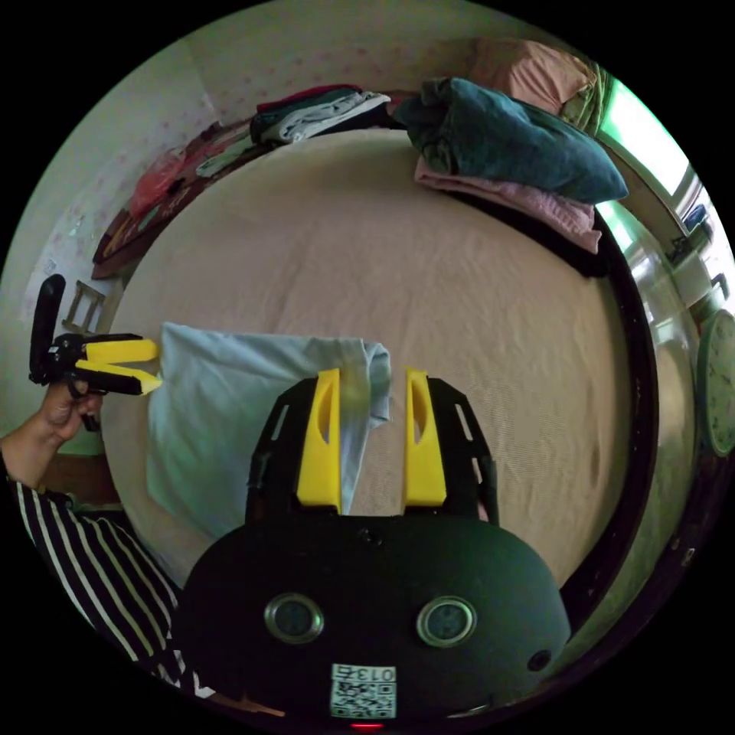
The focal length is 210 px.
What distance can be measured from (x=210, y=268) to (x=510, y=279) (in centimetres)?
41.3

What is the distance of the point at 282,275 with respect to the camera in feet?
0.75

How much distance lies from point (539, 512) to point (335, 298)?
312 mm

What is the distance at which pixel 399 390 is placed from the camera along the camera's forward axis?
7.49 inches

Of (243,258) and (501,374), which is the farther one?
(243,258)

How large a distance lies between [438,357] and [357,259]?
0.469 feet

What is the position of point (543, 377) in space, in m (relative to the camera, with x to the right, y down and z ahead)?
(0.180, 0.002, 0.178)

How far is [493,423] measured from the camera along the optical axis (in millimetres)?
175

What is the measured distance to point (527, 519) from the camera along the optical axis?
15.0 cm

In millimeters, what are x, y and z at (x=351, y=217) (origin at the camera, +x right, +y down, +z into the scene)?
(-23, -210, 241)

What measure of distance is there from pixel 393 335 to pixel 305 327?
8.9cm

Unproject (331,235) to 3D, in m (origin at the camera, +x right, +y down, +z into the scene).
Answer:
(-0.048, -0.177, 0.236)

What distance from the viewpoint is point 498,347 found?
18.9 centimetres

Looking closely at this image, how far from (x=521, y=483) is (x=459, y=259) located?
0.812ft

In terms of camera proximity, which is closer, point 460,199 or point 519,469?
point 519,469

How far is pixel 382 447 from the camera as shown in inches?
7.10

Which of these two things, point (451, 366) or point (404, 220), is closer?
point (451, 366)

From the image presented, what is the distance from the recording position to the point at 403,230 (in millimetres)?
229

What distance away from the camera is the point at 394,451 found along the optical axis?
0.18 m

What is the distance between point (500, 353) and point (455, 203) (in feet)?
0.76

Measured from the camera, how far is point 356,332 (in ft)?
0.67
